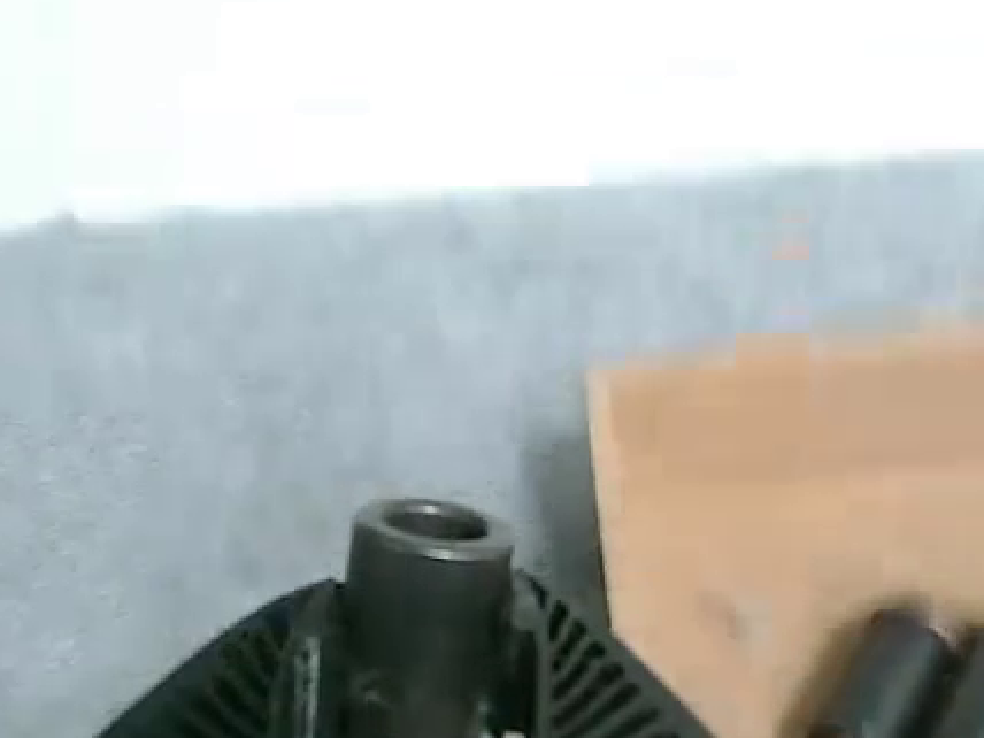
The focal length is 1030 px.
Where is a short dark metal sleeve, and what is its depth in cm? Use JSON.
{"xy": [419, 624], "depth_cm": 11.5}
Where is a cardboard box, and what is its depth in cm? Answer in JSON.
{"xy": [801, 481], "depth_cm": 28.4}
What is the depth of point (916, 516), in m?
0.269
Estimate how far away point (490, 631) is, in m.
0.119
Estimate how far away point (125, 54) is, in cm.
42.6
